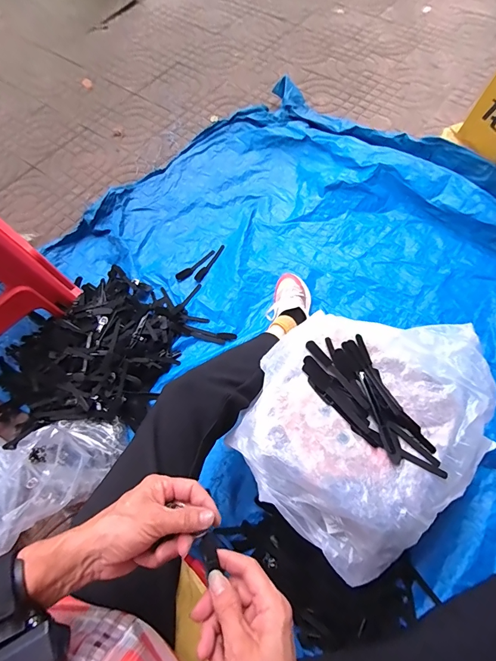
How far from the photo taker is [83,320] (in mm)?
888

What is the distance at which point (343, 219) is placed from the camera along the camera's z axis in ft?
3.563

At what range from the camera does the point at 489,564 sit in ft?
2.258

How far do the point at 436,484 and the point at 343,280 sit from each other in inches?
23.32

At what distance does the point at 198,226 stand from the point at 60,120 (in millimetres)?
812

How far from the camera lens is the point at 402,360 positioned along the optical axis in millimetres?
600

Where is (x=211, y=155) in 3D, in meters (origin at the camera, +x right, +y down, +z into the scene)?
(-0.130, -0.623, 1.274)

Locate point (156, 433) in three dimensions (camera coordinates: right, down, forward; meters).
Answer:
(-0.134, 0.151, 0.527)

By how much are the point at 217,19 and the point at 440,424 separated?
2.055 m

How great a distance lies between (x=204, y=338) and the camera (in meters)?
0.943

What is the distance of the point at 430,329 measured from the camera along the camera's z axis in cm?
70.5

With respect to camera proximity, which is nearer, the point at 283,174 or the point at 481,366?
the point at 481,366

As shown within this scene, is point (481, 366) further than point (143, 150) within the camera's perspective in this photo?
No

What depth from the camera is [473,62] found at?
1455 mm

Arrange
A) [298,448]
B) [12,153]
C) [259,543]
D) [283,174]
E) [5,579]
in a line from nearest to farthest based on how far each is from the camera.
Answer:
1. [5,579]
2. [298,448]
3. [259,543]
4. [283,174]
5. [12,153]

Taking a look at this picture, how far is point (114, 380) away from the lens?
0.820m

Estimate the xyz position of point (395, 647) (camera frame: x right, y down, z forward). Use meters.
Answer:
(0.187, 0.402, 0.455)

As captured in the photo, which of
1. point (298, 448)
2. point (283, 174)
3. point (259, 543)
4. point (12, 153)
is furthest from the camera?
point (12, 153)

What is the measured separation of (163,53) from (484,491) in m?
2.000

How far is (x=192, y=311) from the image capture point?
96.9 cm

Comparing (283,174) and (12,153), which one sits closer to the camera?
(283,174)

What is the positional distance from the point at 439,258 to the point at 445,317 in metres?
0.193

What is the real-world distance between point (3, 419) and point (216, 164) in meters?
1.005
